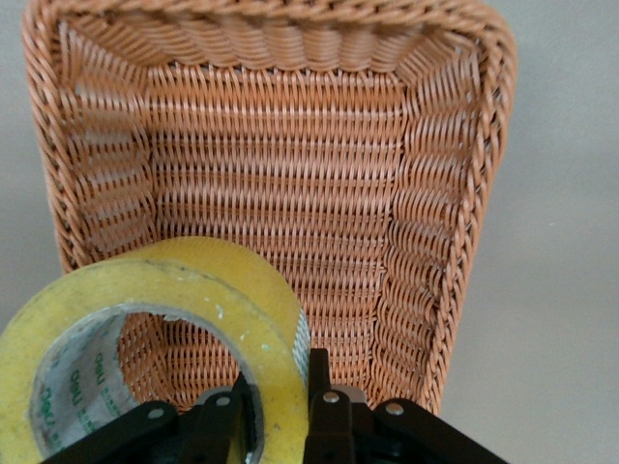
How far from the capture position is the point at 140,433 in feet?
0.329

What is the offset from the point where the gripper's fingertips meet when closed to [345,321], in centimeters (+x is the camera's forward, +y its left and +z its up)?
(12.8, -3.7, -0.9)

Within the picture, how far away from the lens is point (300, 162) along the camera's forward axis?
25.1 cm

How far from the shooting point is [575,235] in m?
0.274

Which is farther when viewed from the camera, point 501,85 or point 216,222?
point 216,222

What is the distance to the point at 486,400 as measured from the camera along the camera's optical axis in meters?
0.325

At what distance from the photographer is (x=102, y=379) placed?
6.36 inches

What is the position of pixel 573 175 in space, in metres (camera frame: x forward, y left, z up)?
(0.259, -0.183, 0.041)

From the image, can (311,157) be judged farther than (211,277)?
Yes

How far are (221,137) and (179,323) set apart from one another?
0.473 ft

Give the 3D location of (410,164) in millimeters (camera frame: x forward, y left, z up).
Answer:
(245, -65, 45)

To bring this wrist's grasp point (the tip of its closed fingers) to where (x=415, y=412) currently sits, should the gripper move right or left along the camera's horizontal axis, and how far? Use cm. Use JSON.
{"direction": "right", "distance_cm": 4.1}

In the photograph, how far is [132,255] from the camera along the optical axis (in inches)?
4.82

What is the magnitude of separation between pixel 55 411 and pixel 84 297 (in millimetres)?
50

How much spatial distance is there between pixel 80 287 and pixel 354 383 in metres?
0.249

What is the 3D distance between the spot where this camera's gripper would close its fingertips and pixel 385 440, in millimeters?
67

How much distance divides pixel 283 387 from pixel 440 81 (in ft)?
0.603

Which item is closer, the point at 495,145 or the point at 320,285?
the point at 495,145

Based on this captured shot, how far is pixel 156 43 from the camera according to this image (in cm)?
21.0

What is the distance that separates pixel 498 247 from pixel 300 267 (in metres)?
0.148

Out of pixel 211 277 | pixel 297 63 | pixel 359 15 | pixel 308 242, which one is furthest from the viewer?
pixel 308 242

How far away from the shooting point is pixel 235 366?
0.299 meters

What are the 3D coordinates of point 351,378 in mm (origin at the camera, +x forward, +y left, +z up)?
(310, -33, -120)

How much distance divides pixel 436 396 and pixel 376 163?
0.163 m

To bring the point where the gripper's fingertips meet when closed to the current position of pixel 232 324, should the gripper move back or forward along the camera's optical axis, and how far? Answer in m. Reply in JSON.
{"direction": "back", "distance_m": 0.045}

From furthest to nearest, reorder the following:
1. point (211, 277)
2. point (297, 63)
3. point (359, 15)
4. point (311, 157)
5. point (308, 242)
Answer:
point (308, 242)
point (311, 157)
point (297, 63)
point (359, 15)
point (211, 277)

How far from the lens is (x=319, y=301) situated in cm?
28.5
